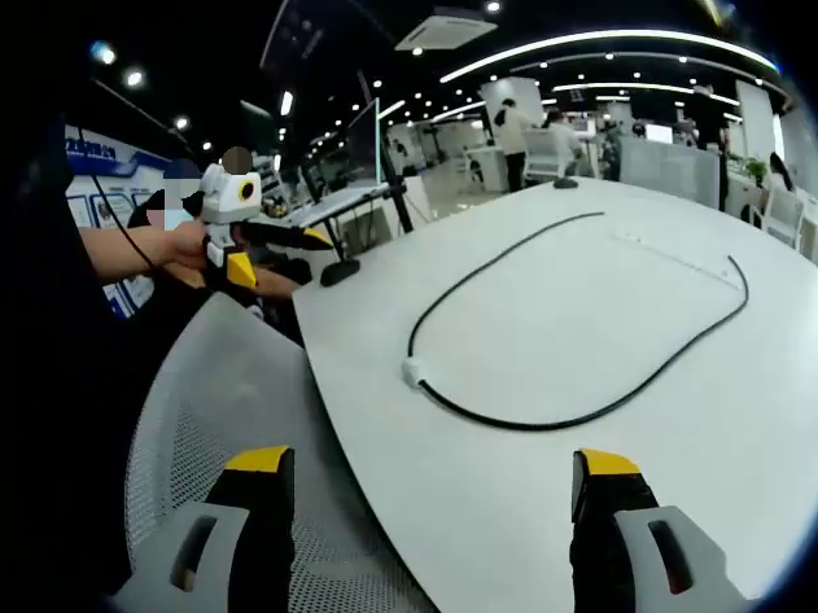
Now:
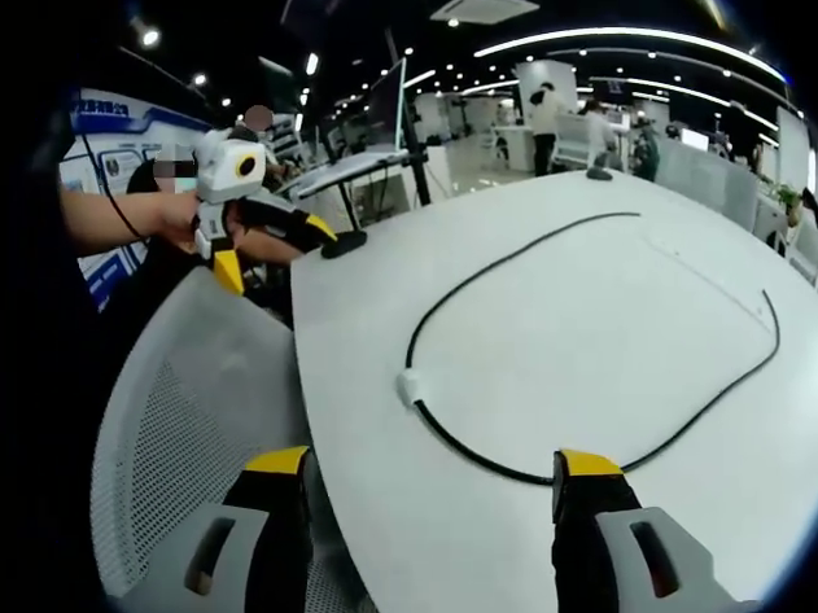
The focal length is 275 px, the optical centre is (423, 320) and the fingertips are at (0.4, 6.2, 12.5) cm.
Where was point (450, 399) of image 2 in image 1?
[450, 378]
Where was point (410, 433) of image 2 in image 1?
[417, 407]
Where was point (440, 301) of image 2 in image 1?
[432, 305]
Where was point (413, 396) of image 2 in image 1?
[416, 377]
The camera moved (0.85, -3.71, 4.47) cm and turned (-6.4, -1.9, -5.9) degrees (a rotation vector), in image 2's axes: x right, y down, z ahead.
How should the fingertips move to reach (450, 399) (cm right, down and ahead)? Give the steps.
Match in image 1: (450, 378)
Lens distortion: small
With the camera's turn undone = (450, 378) rotated by (6.4, 1.9, 5.9) degrees = (454, 350)
Disparity in y = 350 − 399 = -49 px
Pixels from centre = 350 − 320 = 30 px
Depth = (focal length × move down − pixels from centre × move ahead) / disparity = (275 × (-3.71) − 30 × 4.47) / (-49) = (-1020.25 − 134.1) / (-49) = -1154.35 / (-49) = 23.6 cm
Right of the camera ≈ 2.4 cm
Down from the camera ≈ 7.0 cm
Offset = (right, down, depth) − fingertips = (2.4, 7.0, 23.6) − (0.4, 6.2, 12.5) = (2.0, 0.8, 11.1) cm
Between the fingers? no
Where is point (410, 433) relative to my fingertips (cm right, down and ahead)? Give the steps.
Match in image 1: (417, 407)
Lens distortion: small
With the camera's turn undone = (417, 407) rotated by (6.4, 1.9, 5.9) degrees = (419, 374)
Disparity in y = 374 − 433 = -59 px
Pixels from centre = 374 − 320 = 54 px
Depth = (focal length × move down − pixels from centre × move ahead) / disparity = (275 × (-3.71) − 54 × 4.47) / (-59) = (-1020.25 − 241.38) / (-59) = -1261.63 / (-59) = 21.4 cm
Right of the camera ≈ -1.1 cm
Down from the camera ≈ 9.4 cm
Offset = (right, down, depth) − fingertips = (-1.1, 9.4, 21.4) − (0.4, 6.2, 12.5) = (-1.5, 3.2, 8.9) cm
Between the fingers? no
